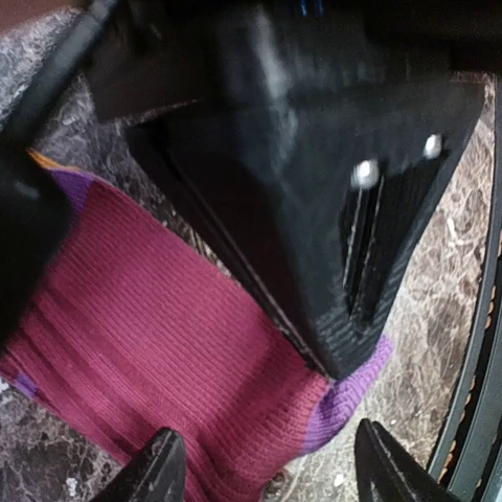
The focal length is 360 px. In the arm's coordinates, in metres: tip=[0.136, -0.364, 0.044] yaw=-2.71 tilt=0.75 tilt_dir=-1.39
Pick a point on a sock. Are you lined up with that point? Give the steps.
Sock: pixel (137, 340)
Spot straight below the gripper: (269, 439)
Gap right in the image ≈ -0.038 m
Gap up in the image ≈ 0.028 m
Image right, in the arm's axes = (cos(yaw), sin(yaw)) = (cos(-2.71), sin(-2.71)) = (-0.908, -0.418)
Image up, in the arm's axes = (-sin(yaw), cos(yaw)) = (0.418, -0.908)
Move = gap right × image right + gap up × image up = -0.038 × (-0.908, -0.418) + 0.028 × (0.418, -0.908) = (0.046, -0.010) m
Target = tip + move = (0.136, -0.364) + (0.046, -0.010) = (0.182, -0.374) m
Length of the move = √(0.046² + (-0.010)²) = 0.047 m
Lined up (within 0.02 m)? 0.047 ≥ 0.02, so no
